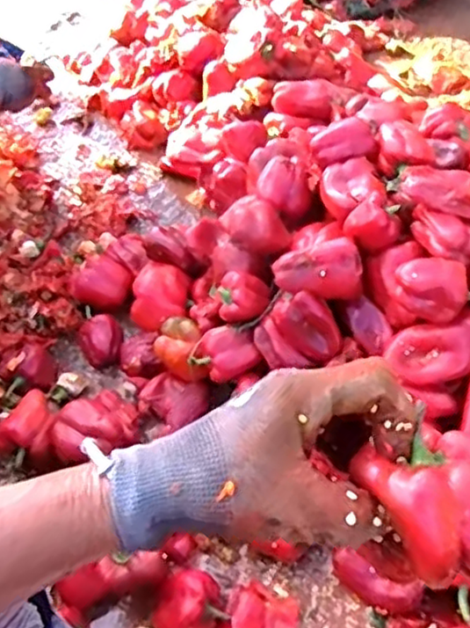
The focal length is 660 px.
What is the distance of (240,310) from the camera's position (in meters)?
0.737

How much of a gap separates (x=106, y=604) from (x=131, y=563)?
0.080 metres

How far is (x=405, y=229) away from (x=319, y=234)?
9.9cm

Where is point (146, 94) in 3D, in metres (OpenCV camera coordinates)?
(-0.142, -0.351, 1.031)

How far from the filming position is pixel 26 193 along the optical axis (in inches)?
38.02

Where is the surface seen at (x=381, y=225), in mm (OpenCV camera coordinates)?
(150, -91, 668)

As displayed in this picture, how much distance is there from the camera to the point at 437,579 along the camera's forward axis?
0.971 feet

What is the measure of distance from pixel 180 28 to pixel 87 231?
1.209 ft

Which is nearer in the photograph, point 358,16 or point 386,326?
point 386,326

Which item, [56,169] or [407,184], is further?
[56,169]

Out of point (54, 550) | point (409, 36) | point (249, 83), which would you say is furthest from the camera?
point (409, 36)

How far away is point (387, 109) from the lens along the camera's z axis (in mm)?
780

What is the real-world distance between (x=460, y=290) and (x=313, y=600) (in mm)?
343

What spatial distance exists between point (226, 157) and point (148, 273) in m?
0.212

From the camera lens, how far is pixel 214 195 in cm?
91.5

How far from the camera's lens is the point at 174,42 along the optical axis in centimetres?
98.7

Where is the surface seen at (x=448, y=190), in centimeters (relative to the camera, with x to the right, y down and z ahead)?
(21.3, -12.3, 64.7)

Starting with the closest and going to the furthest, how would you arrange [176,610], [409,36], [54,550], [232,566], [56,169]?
1. [54,550]
2. [176,610]
3. [232,566]
4. [56,169]
5. [409,36]

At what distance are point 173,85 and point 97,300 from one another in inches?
14.66

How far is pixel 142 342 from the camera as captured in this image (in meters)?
0.830

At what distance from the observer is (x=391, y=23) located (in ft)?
3.735

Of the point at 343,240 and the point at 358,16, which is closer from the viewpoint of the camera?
the point at 343,240

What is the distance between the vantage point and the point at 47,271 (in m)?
0.876
